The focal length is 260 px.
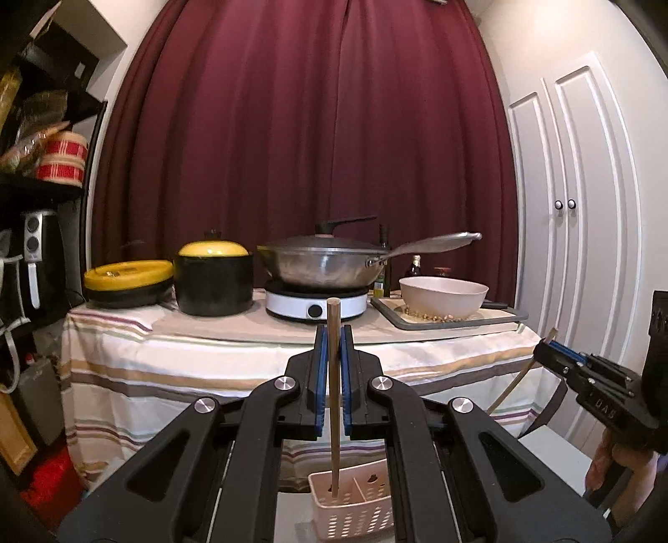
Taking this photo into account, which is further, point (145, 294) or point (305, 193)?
point (305, 193)

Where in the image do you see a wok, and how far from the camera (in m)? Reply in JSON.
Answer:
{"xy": [326, 263], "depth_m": 0.506}

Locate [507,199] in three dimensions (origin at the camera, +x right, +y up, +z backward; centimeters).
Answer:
(68.1, 27.9, -81.9)

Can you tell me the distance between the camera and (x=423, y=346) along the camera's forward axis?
0.492 m

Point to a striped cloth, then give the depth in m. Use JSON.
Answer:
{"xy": [188, 368], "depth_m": 0.392}

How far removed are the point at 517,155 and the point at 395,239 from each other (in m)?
0.758

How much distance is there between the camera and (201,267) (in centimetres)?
52.7

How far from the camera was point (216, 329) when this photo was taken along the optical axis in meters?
0.492

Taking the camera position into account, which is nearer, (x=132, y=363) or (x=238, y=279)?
(x=132, y=363)

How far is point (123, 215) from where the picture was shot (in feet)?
2.449

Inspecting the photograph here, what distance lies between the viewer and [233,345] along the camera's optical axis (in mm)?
456

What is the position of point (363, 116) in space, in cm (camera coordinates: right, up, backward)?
(11.3, 59.9, -87.4)

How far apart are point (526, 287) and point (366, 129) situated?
3.138 feet

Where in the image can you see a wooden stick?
[334, 376]

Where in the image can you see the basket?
[355,514]

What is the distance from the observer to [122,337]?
406 mm

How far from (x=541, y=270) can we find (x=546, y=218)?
217mm

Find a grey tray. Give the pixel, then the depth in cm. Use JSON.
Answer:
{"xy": [451, 322], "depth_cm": 53.7}

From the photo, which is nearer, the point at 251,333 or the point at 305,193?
the point at 251,333

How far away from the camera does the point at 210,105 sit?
30.69 inches

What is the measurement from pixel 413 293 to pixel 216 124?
3.019 feet

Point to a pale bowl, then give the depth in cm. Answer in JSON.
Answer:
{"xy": [443, 295], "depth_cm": 51.2}

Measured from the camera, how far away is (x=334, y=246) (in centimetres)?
50.6
